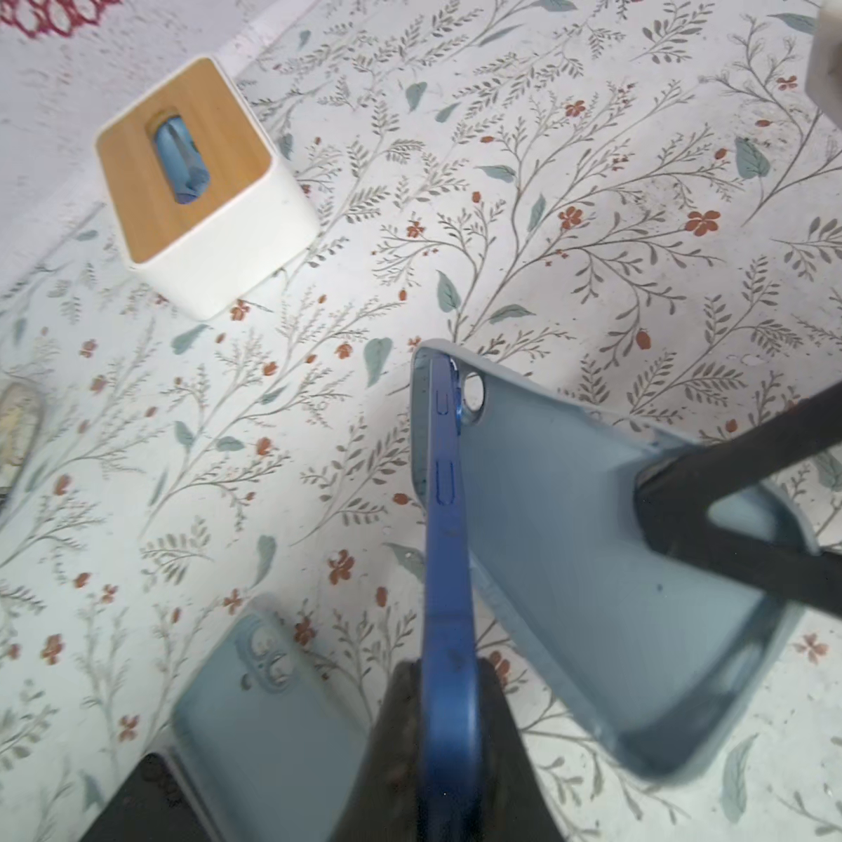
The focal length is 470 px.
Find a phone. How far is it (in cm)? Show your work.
Pixel: (270, 744)
Opposite edges: (194, 796), (329, 694)
Size in pixels = √((329 - 194)² + (796 - 694)²) = 169 px
Real size ≈ 8.1 cm
Depth = focal length · real size / size in pixels = 470 · 8.1 / 169 = 22.5 cm
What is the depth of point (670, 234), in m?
0.278
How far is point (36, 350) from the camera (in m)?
0.402
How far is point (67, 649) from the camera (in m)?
0.290
